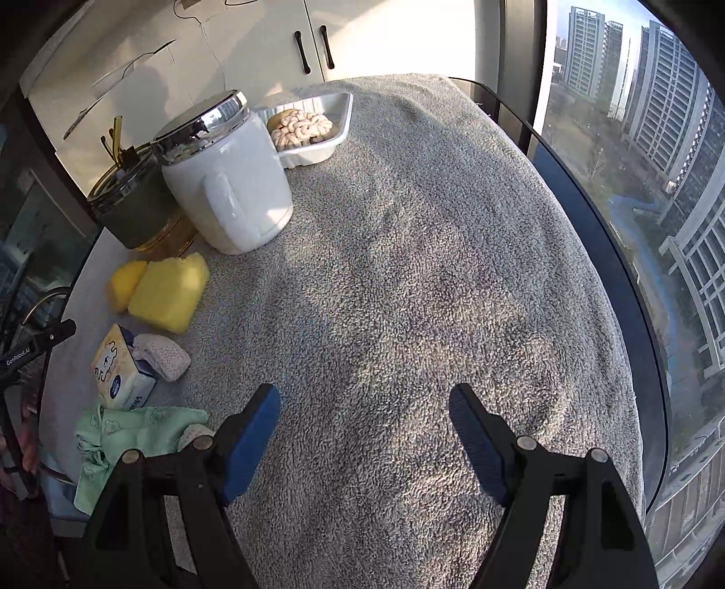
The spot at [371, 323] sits 16.4 cm from the camera.
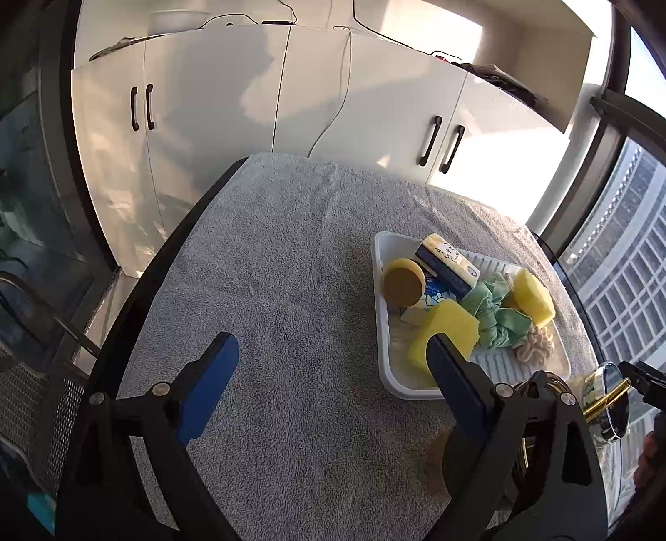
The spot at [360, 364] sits 21.0 cm from the camera.
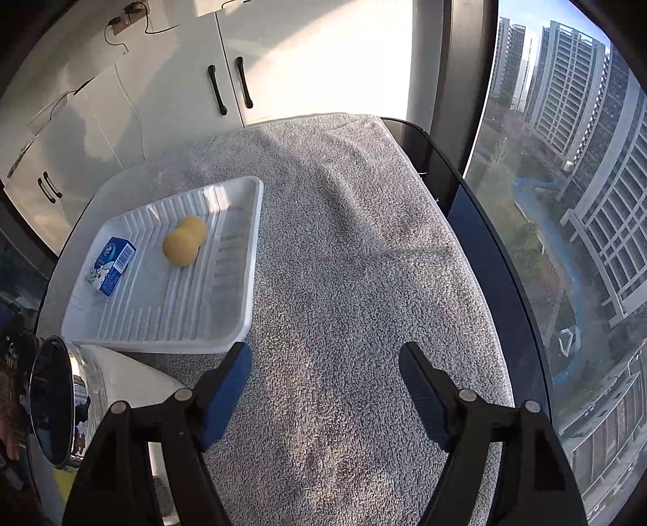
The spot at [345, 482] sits 12.8 cm from the camera.
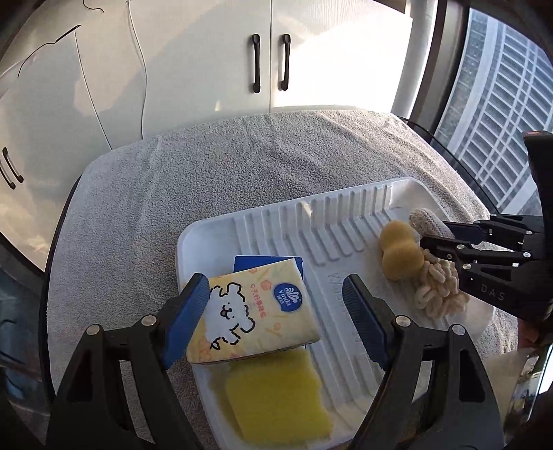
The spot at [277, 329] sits 10.1 cm from the camera.
